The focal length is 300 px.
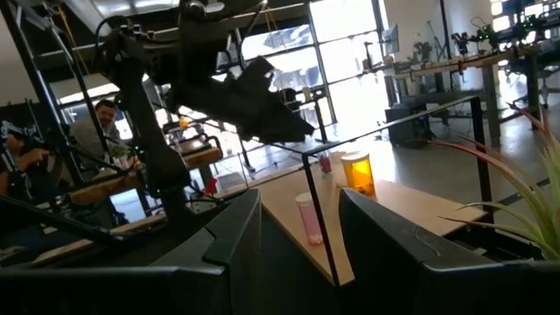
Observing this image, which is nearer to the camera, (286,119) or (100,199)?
(286,119)

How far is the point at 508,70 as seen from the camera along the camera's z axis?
11.776ft

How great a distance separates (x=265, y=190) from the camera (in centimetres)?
65.3

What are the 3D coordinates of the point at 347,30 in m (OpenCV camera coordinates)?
(1.013, -1.923, 4.516)

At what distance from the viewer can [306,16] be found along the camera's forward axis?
4.482 metres

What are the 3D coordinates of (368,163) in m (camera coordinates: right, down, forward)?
(0.139, 0.009, 0.473)

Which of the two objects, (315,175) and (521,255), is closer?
(521,255)

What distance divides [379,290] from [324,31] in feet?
16.039

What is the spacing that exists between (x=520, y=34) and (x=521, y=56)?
10.29 inches

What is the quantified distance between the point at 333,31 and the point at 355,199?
488.5 centimetres

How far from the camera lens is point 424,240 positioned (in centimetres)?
6.8

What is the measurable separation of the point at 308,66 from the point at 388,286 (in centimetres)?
471.6

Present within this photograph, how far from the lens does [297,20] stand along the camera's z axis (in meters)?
4.479

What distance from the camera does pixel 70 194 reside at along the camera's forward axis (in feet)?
5.538

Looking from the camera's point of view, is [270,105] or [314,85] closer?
[270,105]

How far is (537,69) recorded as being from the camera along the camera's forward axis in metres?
3.412

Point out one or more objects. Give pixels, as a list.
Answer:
- person [101,119]

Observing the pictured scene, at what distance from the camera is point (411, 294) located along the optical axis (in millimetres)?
62
